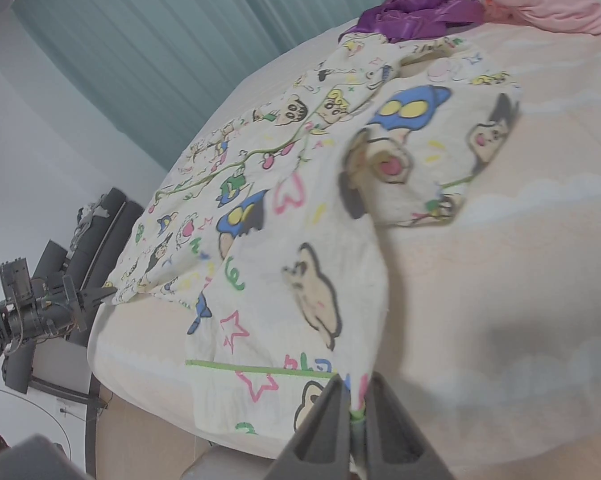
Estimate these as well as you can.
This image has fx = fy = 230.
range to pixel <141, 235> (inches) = 16.2
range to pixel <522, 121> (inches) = 3.8
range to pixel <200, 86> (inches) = 59.7
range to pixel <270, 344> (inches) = 4.2
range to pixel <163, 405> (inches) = 6.2
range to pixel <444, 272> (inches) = 3.3
